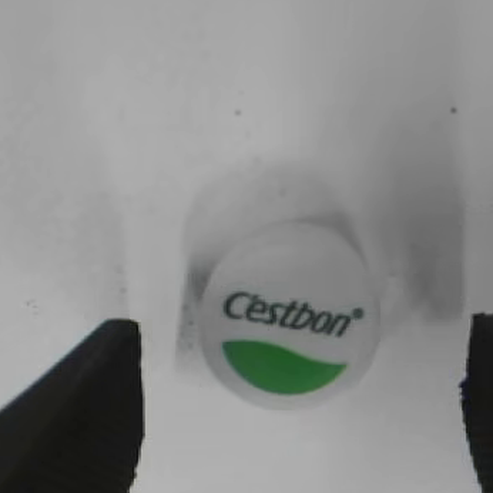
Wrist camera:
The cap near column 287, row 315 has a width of 2.9 cm.
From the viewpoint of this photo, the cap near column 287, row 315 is 10.9 cm away.
